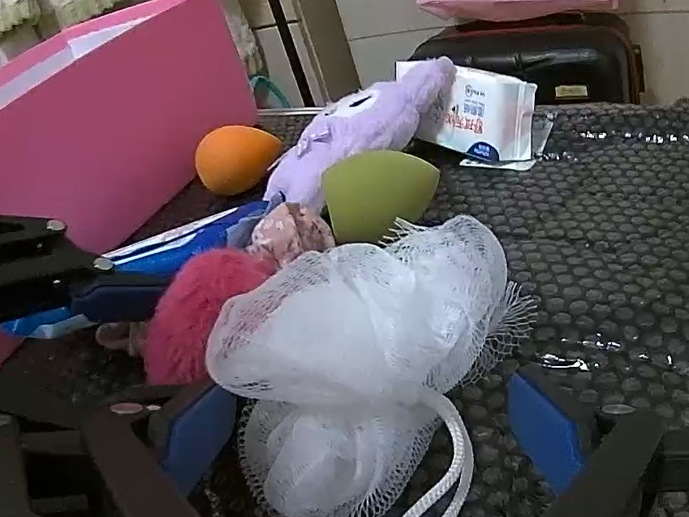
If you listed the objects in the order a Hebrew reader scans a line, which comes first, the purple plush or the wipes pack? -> The wipes pack.
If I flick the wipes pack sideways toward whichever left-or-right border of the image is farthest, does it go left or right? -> Left.
